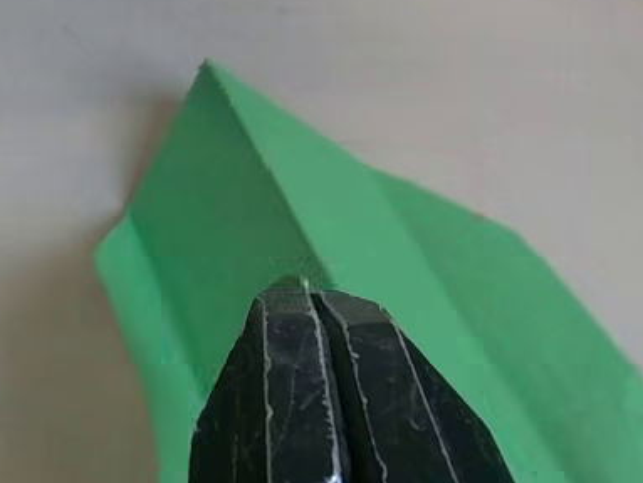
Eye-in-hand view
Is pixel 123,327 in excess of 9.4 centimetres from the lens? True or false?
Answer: true
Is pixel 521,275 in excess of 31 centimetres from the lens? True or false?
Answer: false
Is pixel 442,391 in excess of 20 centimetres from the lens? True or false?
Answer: false
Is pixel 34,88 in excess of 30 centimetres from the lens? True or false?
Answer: false
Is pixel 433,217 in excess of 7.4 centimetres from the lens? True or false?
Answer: true
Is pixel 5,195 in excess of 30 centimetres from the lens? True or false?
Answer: false
